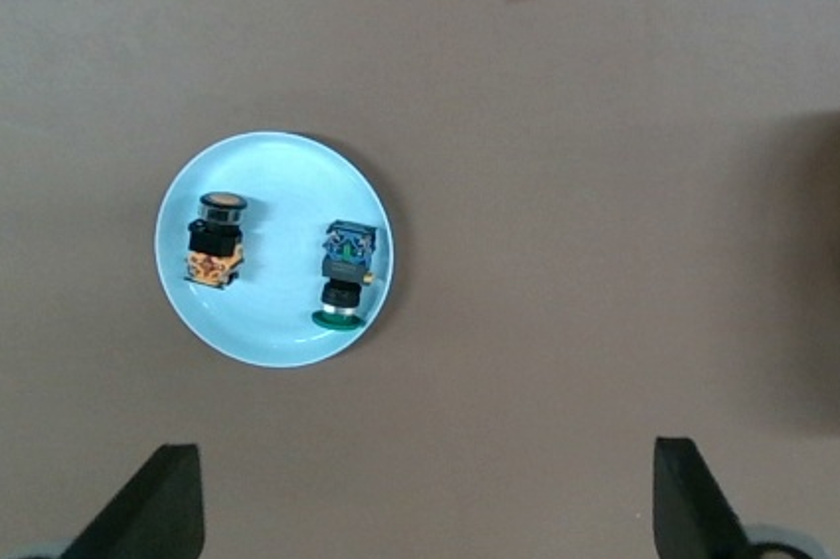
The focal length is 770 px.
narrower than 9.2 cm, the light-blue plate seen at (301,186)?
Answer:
No.
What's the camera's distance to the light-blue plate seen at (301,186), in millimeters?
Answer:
Estimated at 595 mm.
